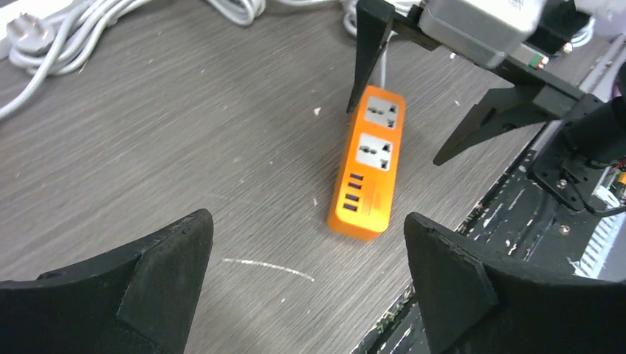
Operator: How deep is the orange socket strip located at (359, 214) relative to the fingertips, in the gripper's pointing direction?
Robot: The remaining forward travel before the fingers are even with the orange socket strip located at (359, 214) is 7.1 centimetres.
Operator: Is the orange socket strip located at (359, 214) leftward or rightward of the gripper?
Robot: With respect to the fingers, the orange socket strip located at (359, 214) is located on the right.
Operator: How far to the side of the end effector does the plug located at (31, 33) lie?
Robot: Seen from the wrist camera, the plug located at (31, 33) is offset from the fingertips by 25.1 centimetres left.
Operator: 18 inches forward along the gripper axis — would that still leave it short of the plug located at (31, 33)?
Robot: No
